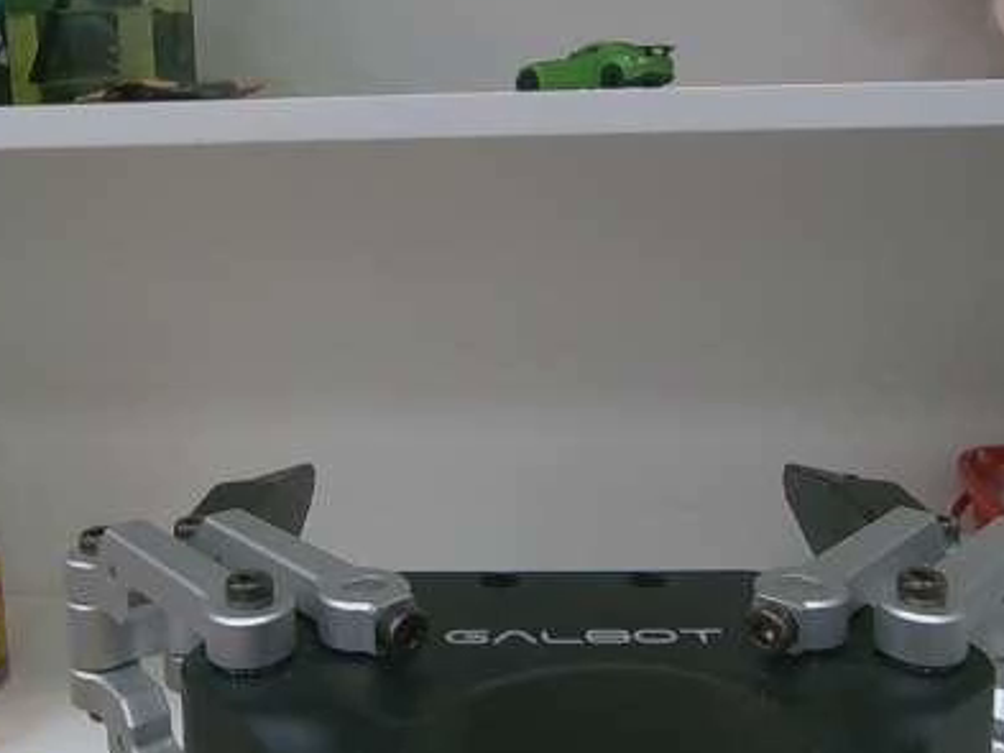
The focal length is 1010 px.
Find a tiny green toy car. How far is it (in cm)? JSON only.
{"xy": [596, 67], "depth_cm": 47.6}
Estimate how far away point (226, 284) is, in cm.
67.7
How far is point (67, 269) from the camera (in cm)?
68.4
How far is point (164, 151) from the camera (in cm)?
66.8
